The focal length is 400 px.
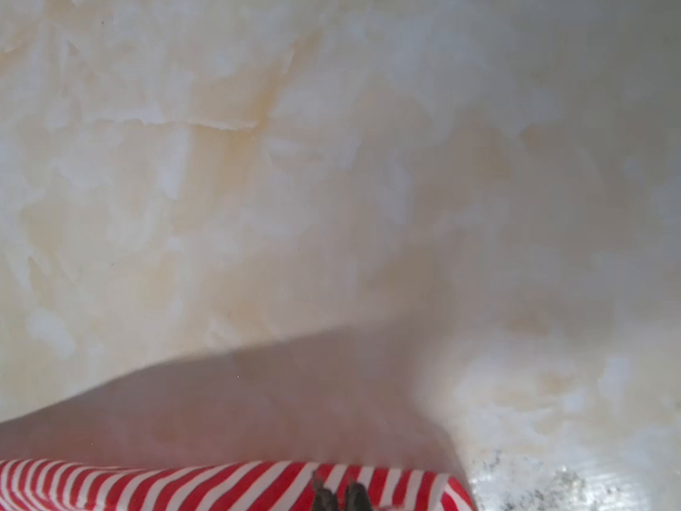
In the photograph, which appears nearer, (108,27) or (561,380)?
(561,380)

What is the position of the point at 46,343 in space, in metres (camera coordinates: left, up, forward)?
(0.125, -0.035, 0.170)

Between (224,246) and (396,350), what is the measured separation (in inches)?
2.80

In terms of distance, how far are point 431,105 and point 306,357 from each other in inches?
3.51

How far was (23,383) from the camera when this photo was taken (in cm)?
17.4

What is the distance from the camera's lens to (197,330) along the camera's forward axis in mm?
152

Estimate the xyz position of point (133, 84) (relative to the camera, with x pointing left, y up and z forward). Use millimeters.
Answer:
(78, 60, 156)

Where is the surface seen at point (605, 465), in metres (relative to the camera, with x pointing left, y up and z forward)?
(-0.081, -0.060, 0.119)

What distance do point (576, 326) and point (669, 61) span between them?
2.89 inches

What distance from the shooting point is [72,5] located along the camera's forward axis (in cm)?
16.2

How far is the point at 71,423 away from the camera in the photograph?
0.552 ft

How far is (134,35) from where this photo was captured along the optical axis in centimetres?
15.5

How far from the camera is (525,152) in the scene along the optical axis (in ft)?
0.41

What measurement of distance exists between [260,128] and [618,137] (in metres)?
0.11

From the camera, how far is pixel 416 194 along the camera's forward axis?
0.431 ft

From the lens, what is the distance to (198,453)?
0.504ft

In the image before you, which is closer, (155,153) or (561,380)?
(561,380)

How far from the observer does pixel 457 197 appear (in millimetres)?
128

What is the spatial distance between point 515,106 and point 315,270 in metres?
0.08

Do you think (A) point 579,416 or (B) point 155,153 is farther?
(B) point 155,153

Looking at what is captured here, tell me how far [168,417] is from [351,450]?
0.07 metres
